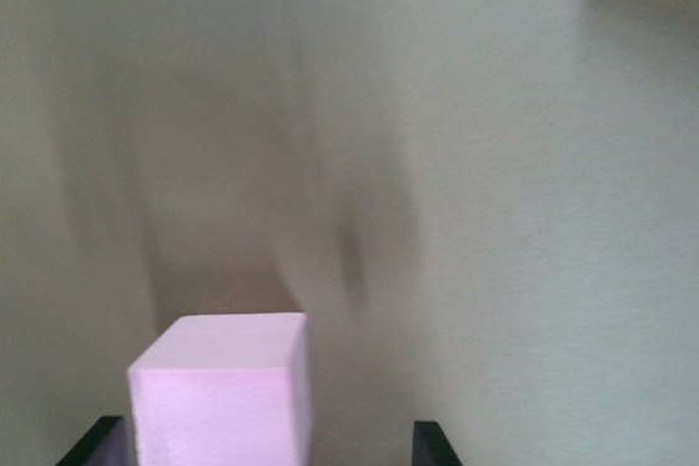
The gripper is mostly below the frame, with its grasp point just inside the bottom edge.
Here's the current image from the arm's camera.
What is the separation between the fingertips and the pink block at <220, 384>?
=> Approx. 2.8 cm
